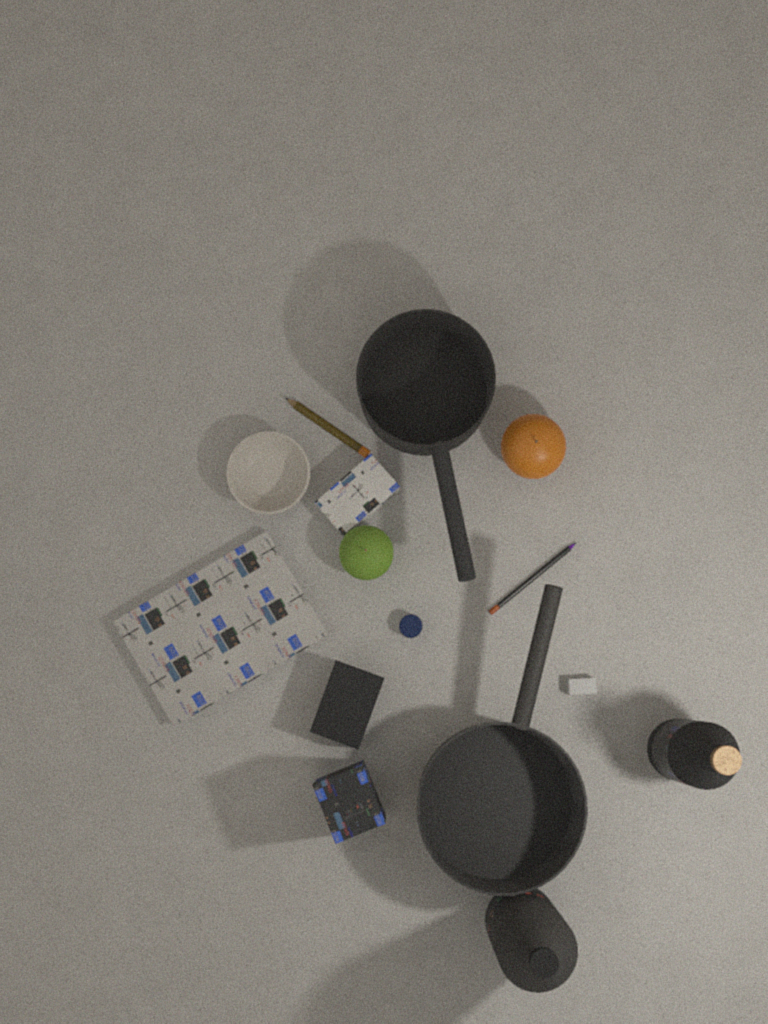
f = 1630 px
**Depth to the box @ (347, 704), please.
A. 14 ft B. 10 ft C. 6 ft**
C. 6 ft

**How far away from the viewer does the pot @ (429, 399) sit?
A. 7 ft B. 5 ft**
A. 7 ft

**Estimate how far from the lens the book @ (220, 628) is.
A. 15 ft B. 7 ft C. 10 ft D. 4 ft**
B. 7 ft

